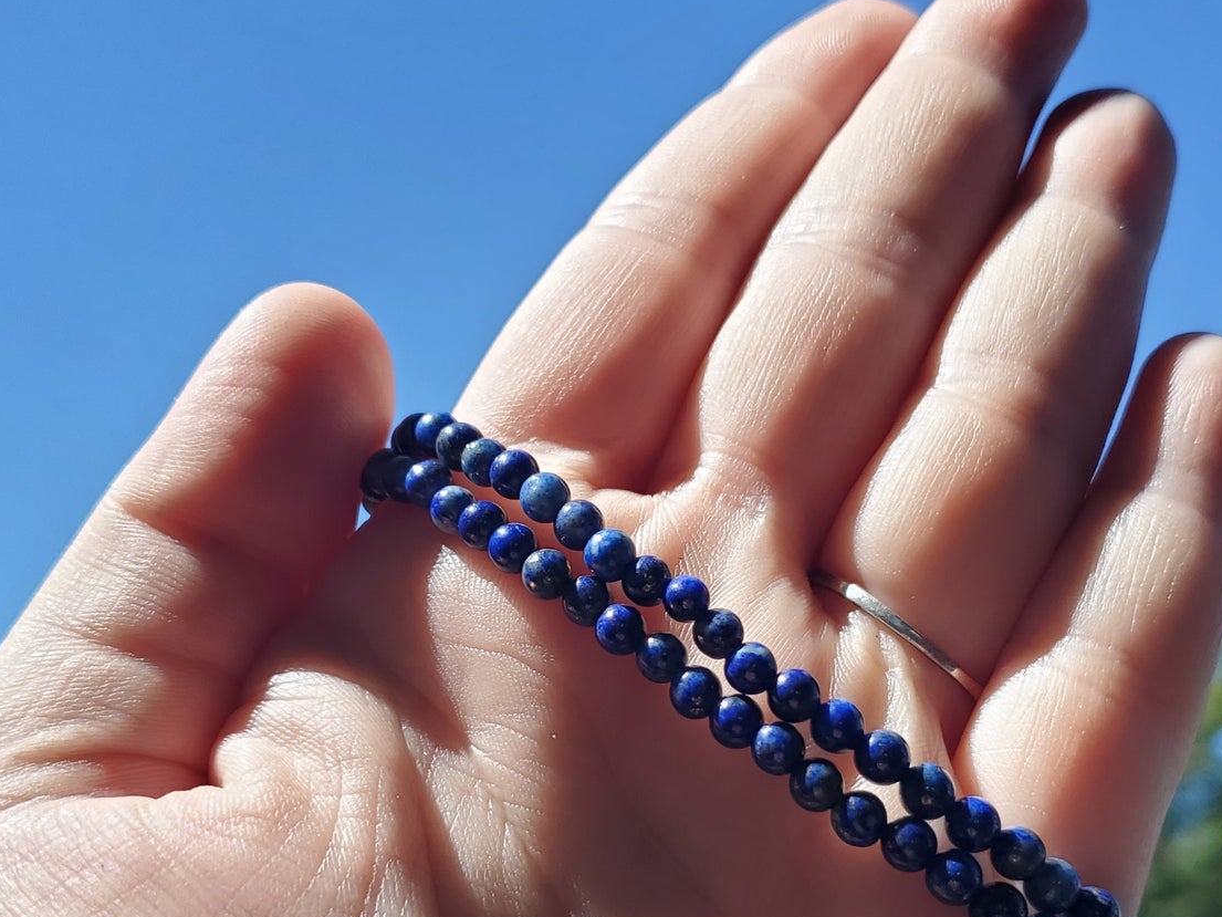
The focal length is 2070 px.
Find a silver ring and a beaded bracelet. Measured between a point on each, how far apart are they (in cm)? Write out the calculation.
Silver ring: at (895, 626), depth ≈ 19.6 cm
Beaded bracelet: at (774, 747), depth ≈ 18.2 cm
Gap across the image ≈ 1.6 cm
Depth gap = 19.6 - 18.2 = 1.4 cm
Total distance = √(gap across the image² + depth gap²) = √(1.6² + 1.4²) = 2.1 cm
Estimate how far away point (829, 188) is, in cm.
21.4
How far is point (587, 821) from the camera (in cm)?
18.1
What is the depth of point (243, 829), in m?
0.170
